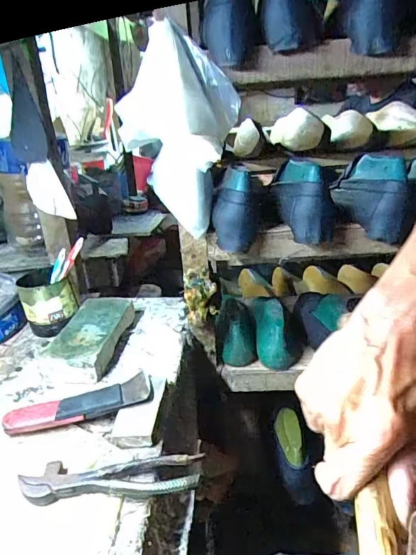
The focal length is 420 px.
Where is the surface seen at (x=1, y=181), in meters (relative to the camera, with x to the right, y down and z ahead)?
(-0.475, -0.221, 0.961)

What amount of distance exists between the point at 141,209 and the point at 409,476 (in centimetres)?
119.2

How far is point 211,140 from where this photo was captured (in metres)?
0.568

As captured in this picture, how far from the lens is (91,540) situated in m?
0.379

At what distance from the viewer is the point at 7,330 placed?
0.709 m

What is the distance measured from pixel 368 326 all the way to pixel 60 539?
33.5cm

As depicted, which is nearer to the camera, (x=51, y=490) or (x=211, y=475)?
(x=51, y=490)

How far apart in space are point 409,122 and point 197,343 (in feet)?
2.248

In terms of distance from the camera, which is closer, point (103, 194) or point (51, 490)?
point (51, 490)

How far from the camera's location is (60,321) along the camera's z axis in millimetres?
700

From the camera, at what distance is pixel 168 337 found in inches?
26.66

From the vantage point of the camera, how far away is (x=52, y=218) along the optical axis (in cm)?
78.3

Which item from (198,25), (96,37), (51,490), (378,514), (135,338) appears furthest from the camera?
(96,37)

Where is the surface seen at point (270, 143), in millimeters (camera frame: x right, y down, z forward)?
(156, -336, 1051)

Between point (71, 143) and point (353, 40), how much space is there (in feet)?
3.903

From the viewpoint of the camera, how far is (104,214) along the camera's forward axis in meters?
1.143

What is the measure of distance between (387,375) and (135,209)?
1156 millimetres

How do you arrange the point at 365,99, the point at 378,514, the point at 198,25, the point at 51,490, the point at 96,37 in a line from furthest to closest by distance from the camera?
the point at 96,37, the point at 365,99, the point at 198,25, the point at 51,490, the point at 378,514

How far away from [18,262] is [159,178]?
0.546m

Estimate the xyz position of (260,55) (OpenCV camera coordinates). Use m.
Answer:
(0.070, -0.298, 0.563)

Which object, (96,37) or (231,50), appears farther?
(96,37)

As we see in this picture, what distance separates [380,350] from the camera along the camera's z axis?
28.9 cm

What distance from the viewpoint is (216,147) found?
0.575 metres
